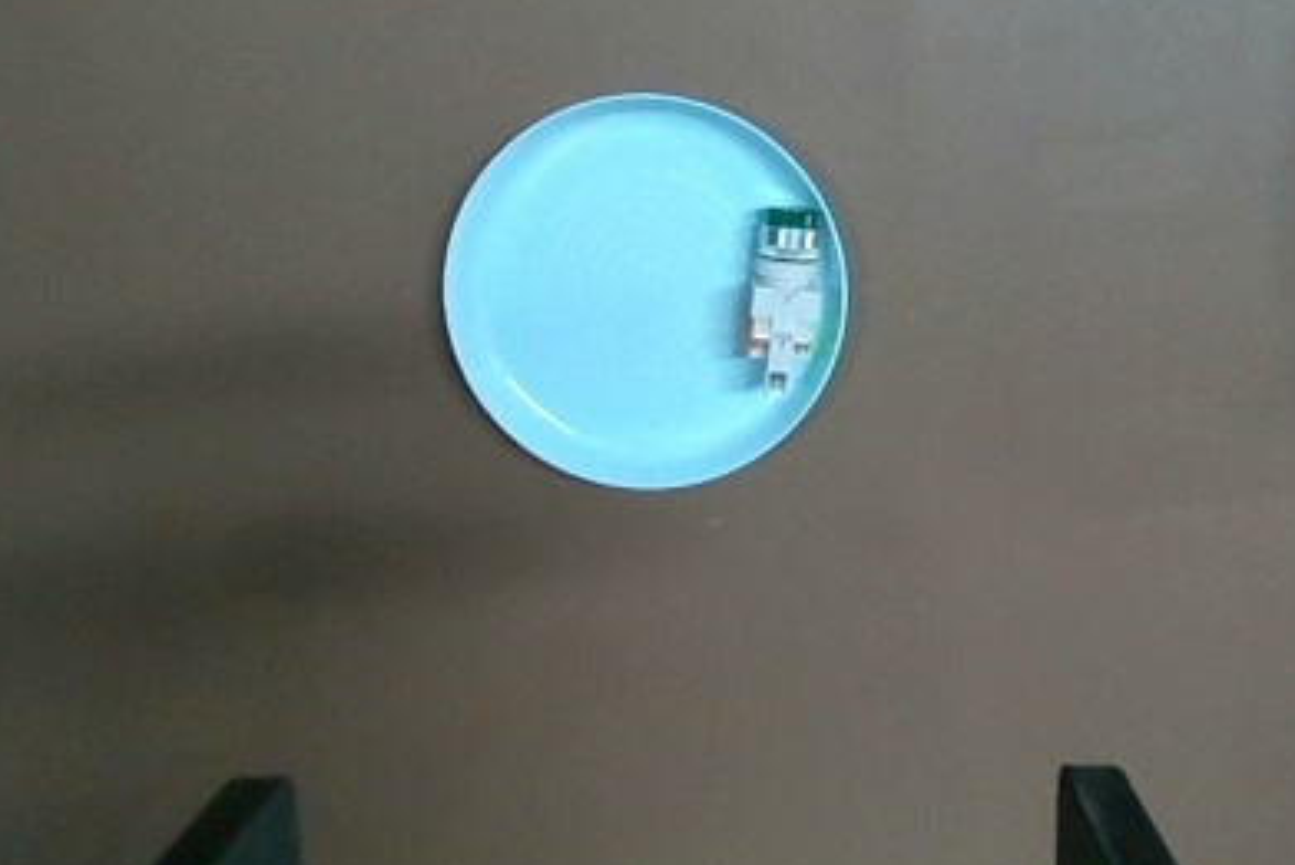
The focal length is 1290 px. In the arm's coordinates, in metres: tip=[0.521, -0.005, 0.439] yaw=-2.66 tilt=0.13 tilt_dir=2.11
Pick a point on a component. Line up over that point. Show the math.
Component: at (786, 296)
Where the gripper would land: (735, 243)
Error right in the picture ≈ 0.023 m
Error up in the picture ≈ -0.020 m
Picture right, in the arm's axes = (cos(yaw), sin(yaw)) = (cos(-2.66), sin(-2.66)) = (-0.886, -0.463)
Picture up, in the arm's axes = (-sin(yaw), cos(yaw)) = (0.463, -0.886)
Move = error right · picture right + error up · picture up = 0.023 · (-0.886, -0.463) + (-0.020) · (0.463, -0.886) = (-0.030, 0.007) m
Target = tip + move = (0.521, -0.005) + (-0.030, 0.007) = (0.491, 0.002) m
Distance to move = √((-0.030)² + 0.007²) = 0.031 m
Lined up to begin with (within 0.02 m)? 0.031 ≥ 0.02, so no
